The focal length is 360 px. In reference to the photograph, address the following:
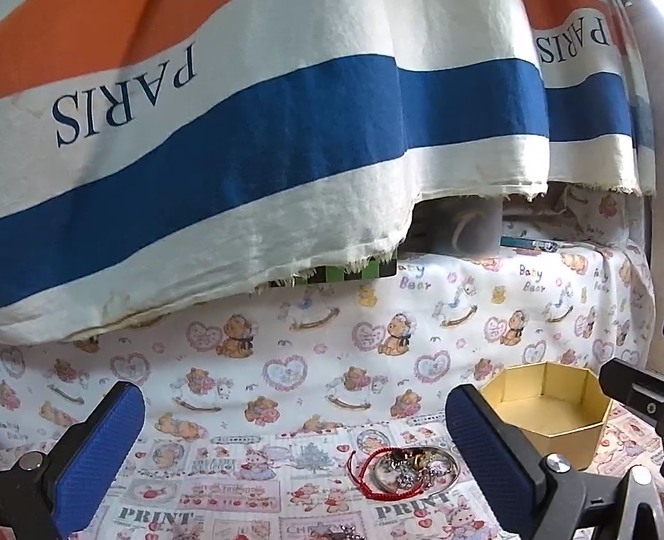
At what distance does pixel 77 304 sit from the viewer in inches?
7.81

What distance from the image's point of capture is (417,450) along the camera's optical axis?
10.12 inches

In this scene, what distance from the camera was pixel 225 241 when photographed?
0.605 feet

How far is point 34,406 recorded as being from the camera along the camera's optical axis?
0.235 m

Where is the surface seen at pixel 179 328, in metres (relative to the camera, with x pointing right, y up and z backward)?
(-0.118, -0.045, -0.256)

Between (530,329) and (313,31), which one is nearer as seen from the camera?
(313,31)

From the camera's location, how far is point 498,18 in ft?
0.700

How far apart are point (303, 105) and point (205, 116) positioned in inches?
2.30

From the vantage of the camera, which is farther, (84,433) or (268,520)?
(268,520)

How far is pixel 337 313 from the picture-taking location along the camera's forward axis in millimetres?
277

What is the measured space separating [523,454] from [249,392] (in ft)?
0.811

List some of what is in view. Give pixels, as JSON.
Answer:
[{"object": "red cord bracelet", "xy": [367, 480]}]

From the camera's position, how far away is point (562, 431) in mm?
240

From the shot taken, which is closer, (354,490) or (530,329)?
(354,490)

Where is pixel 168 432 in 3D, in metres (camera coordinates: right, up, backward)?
(-0.144, -0.146, -0.270)

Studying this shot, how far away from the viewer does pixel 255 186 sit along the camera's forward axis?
0.178 meters

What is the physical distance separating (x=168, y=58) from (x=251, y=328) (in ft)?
0.700

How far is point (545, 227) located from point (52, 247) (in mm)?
546
